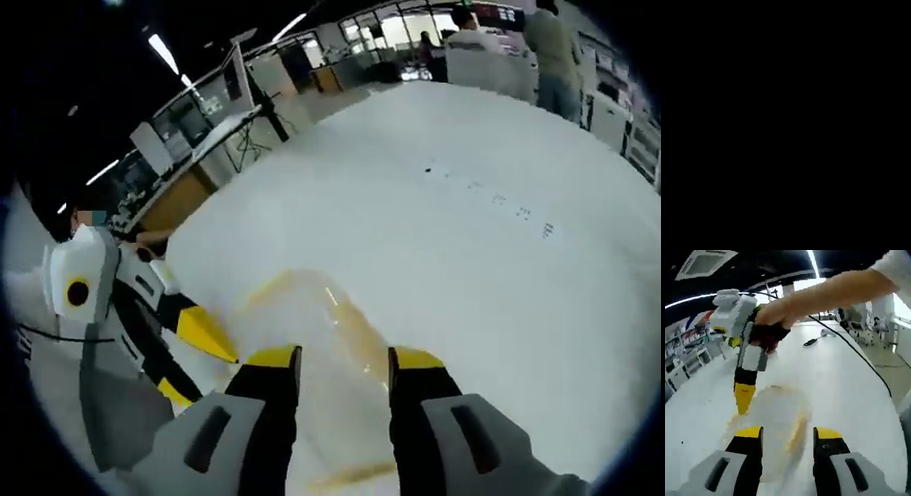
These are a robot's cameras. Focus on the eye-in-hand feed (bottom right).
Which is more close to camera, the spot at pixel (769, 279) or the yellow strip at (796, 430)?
The yellow strip at (796, 430).
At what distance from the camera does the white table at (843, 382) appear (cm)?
30.9 centimetres.
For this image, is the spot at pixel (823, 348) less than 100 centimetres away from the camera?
Yes.
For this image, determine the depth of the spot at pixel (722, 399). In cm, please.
37.3 centimetres.
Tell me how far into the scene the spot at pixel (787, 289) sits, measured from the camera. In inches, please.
169.7 inches.
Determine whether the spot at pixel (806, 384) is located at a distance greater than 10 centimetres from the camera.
Yes.
